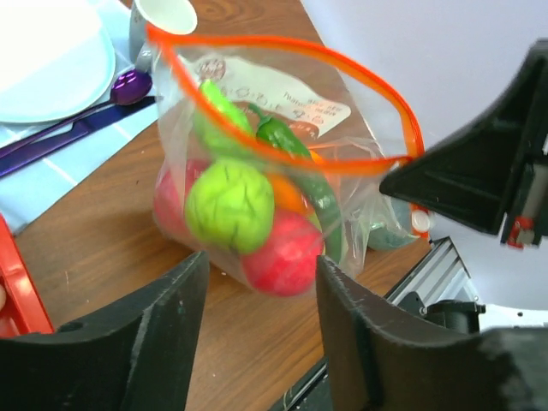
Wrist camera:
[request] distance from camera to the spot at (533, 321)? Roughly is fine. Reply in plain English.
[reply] Somewhere near 37 centimeters.
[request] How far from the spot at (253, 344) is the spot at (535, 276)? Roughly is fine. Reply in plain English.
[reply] My estimate is 57 centimeters.
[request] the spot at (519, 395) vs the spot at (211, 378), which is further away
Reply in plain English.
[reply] That's the spot at (211, 378).
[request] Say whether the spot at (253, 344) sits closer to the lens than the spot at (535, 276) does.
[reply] Yep.
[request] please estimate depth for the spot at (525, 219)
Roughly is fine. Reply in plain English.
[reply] I'd say 17 centimeters.
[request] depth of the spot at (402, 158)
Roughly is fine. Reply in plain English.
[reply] Maybe 23 centimeters.
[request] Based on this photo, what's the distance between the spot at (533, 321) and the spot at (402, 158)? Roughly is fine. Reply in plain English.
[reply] I get 30 centimeters.
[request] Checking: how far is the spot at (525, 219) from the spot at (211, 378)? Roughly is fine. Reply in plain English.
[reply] About 33 centimeters apart.
